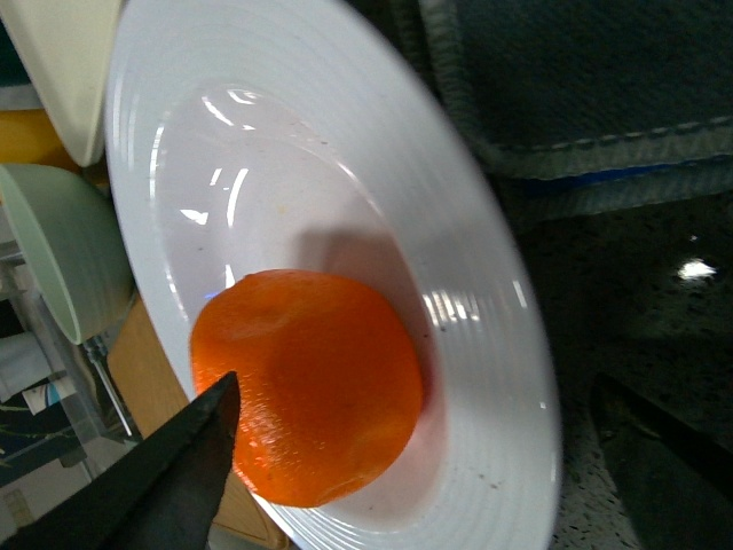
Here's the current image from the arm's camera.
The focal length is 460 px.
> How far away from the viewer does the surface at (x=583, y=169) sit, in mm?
Around 81 mm.
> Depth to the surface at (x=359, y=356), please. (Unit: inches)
Around 4.7 in.
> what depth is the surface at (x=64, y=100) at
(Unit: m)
Around 0.331 m.
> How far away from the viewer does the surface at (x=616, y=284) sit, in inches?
Around 3.9 in.
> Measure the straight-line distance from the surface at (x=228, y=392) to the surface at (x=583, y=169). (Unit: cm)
Around 7.9 cm.
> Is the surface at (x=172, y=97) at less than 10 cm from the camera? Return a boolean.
False
